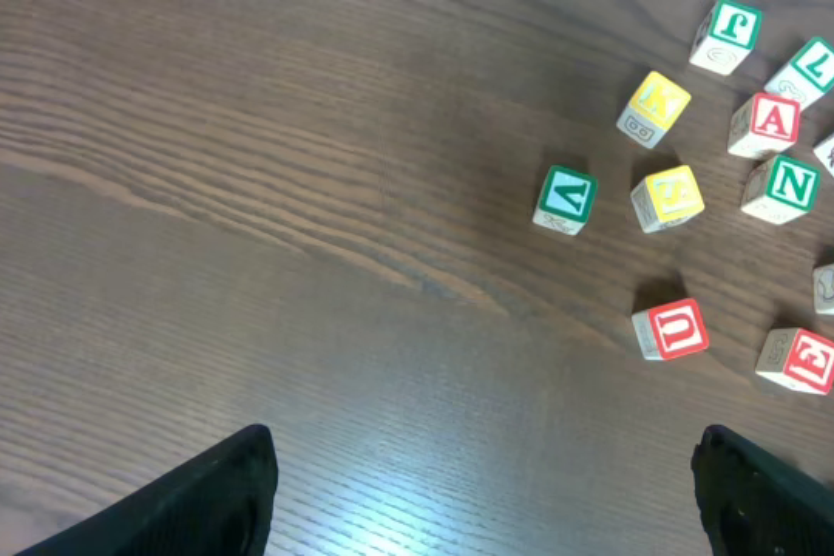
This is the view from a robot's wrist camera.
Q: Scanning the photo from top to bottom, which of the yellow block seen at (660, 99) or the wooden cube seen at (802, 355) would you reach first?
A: the yellow block
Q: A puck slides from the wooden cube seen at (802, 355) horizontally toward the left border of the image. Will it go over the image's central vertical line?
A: yes
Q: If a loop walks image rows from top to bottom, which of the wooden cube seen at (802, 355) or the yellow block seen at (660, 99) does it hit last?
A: the wooden cube
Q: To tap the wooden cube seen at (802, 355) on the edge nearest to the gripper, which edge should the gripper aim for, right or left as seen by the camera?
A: left
